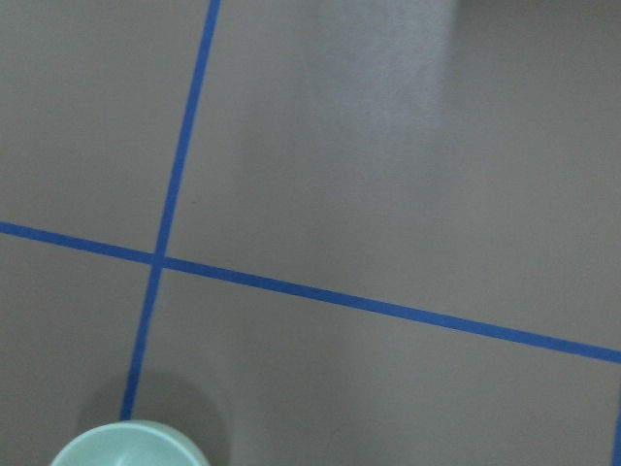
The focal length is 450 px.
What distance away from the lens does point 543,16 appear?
0.382 meters

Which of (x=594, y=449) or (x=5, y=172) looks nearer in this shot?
(x=594, y=449)

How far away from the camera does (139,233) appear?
39.7 cm

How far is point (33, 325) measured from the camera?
39.9 centimetres

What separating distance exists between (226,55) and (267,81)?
1.74 inches

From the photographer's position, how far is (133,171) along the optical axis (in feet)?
1.314

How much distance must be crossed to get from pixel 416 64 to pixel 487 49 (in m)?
0.061

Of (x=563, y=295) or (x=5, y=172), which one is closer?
(x=563, y=295)

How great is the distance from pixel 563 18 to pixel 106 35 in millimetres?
405

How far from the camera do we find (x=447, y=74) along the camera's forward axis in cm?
38.5

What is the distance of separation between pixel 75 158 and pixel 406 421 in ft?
1.214

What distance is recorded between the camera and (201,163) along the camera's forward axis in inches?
15.60

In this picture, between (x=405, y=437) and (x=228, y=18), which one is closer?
(x=405, y=437)

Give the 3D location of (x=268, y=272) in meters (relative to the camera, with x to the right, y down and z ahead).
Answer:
(-0.037, 0.035, 0.386)

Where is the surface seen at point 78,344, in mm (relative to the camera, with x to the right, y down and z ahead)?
(-205, 99, 395)

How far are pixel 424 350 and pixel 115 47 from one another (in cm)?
38.5

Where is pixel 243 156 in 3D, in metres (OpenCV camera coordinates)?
(-0.059, -0.066, 0.394)

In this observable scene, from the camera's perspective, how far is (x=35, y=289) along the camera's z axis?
0.401 metres

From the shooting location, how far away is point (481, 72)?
383 millimetres

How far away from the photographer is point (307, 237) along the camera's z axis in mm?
385

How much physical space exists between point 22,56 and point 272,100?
240mm
